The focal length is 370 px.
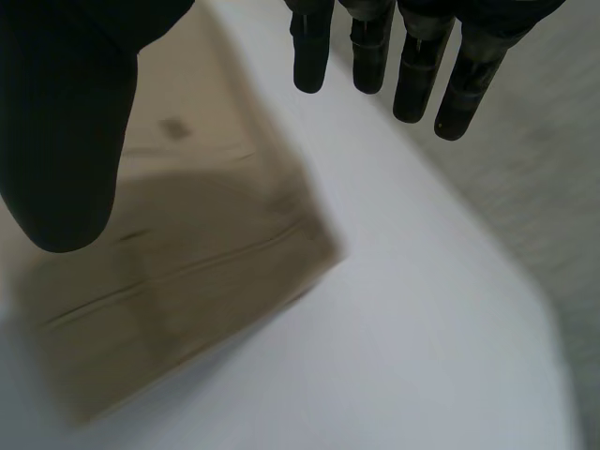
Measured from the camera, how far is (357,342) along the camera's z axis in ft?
1.152

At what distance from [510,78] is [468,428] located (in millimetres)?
498

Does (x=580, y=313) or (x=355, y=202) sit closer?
(x=355, y=202)

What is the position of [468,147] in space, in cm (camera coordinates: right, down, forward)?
(29.0, -12.6, 62.2)

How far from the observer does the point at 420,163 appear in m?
0.659

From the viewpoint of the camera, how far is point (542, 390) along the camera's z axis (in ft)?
1.689

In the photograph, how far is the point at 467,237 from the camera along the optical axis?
597mm

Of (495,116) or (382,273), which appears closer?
(382,273)

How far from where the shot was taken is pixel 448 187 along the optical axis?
65.8 centimetres

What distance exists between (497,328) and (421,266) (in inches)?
6.13

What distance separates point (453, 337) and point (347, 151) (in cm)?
27.7

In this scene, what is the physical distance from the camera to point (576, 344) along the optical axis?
0.635 m

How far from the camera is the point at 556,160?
1.864 ft

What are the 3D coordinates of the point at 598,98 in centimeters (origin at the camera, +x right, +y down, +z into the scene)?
(43.1, -17.6, 52.3)

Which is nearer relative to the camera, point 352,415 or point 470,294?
point 352,415

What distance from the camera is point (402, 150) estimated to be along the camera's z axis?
2.077 ft

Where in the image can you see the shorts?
(188, 272)

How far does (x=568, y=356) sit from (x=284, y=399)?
0.610 metres
